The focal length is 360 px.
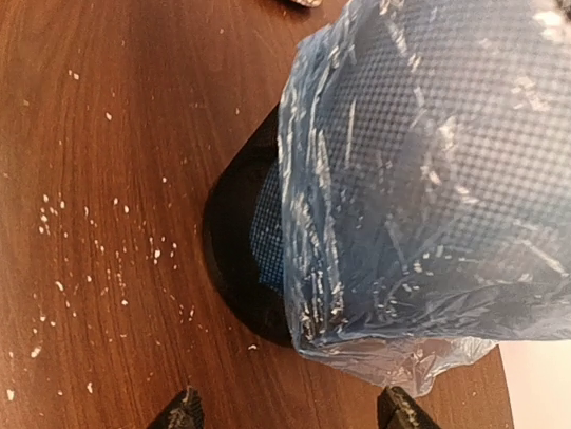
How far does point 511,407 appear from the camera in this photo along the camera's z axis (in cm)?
47.3

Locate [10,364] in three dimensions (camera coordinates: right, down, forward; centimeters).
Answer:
(-16.8, 9.1, 16.0)

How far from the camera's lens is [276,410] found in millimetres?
254

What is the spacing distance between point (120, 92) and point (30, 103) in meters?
0.081

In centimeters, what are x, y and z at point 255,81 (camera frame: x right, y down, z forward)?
(-3.3, -14.8, 38.3)

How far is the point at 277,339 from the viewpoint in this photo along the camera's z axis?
275 millimetres

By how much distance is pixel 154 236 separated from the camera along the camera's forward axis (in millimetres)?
252

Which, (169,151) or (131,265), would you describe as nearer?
(131,265)

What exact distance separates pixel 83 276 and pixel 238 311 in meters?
0.117

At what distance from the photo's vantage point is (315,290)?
15.9cm

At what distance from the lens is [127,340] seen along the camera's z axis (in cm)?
21.3

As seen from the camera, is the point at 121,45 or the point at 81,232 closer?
the point at 81,232

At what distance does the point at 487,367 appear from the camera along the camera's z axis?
18.03 inches

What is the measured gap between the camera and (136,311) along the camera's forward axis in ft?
0.735

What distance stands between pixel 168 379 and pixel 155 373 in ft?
0.033

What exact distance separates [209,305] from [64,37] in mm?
273

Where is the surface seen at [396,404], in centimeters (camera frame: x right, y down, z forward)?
(2.9, 5.0, 8.2)

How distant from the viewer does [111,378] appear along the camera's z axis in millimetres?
196

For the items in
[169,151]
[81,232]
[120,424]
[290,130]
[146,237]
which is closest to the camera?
[290,130]

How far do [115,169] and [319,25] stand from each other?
0.432 meters

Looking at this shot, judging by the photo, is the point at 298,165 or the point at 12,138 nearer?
the point at 298,165

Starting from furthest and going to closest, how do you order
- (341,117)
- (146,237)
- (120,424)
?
(146,237), (120,424), (341,117)

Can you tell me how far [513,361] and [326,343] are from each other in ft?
1.753
